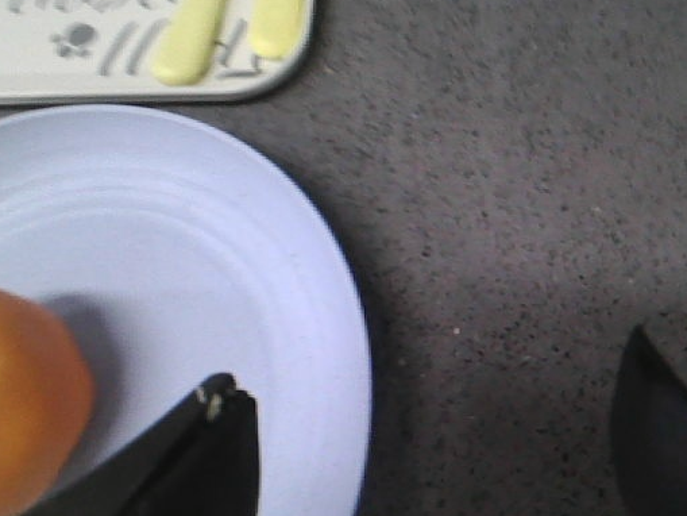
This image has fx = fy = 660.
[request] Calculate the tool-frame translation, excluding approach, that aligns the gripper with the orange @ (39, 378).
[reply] Shift 11.6 centimeters left and 4.1 centimeters down.
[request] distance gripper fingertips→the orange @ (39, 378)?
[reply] Something like 14.4 centimeters.
